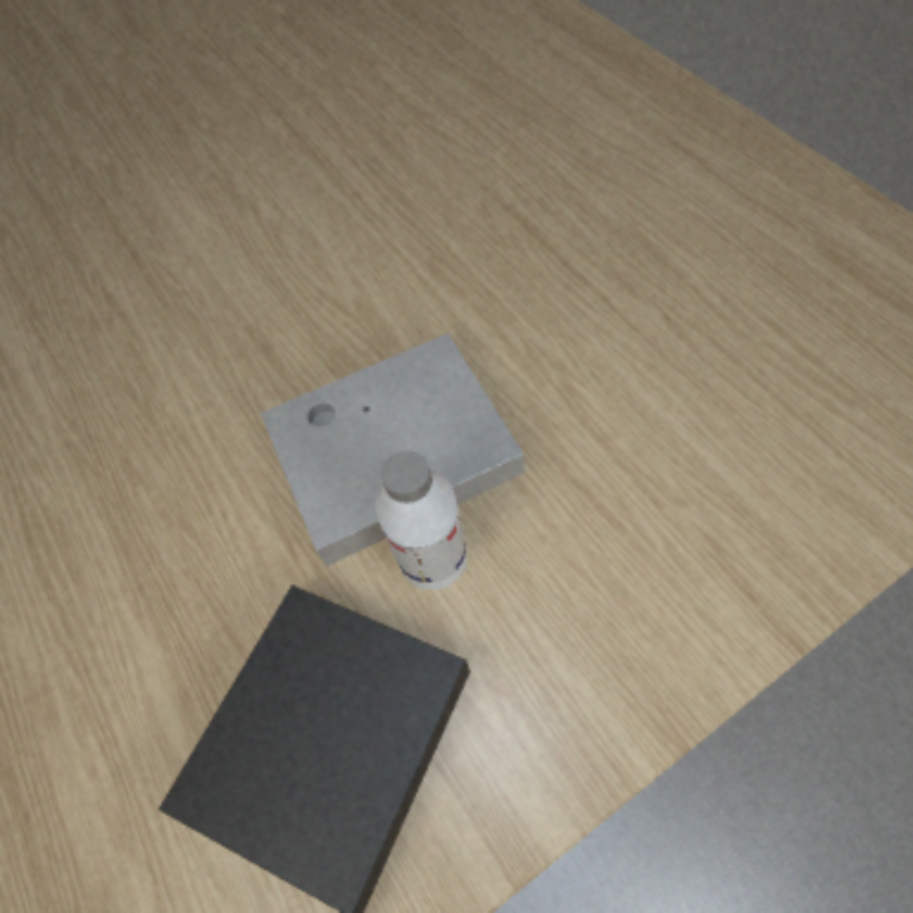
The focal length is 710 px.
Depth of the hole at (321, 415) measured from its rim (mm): 12mm
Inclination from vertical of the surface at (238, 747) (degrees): 90°
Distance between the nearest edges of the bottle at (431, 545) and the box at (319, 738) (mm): 41mm
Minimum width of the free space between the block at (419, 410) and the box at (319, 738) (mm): 29mm
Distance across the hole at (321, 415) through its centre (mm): 23mm
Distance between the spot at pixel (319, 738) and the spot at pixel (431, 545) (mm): 140mm
